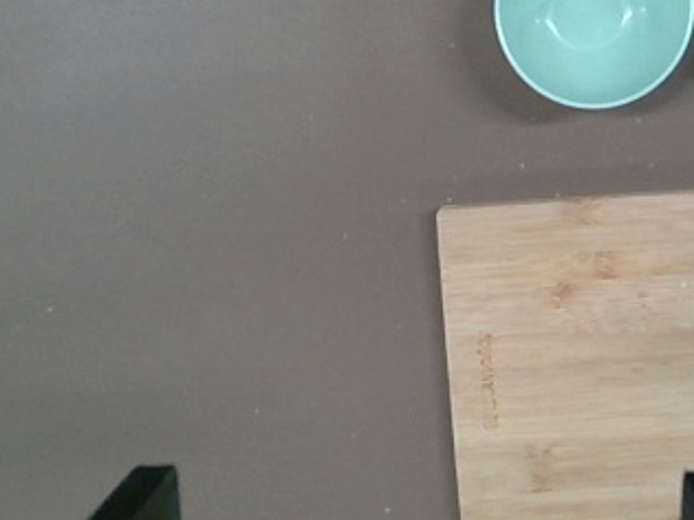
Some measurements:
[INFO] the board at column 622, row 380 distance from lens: 0.57 m
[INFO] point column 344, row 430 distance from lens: 0.63 m
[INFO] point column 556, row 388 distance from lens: 0.58 m
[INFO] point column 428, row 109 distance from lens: 0.57 m
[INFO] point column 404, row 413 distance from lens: 0.61 m
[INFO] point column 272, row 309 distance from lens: 0.62 m
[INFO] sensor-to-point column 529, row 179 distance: 0.56 m
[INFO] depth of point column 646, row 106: 0.54 m
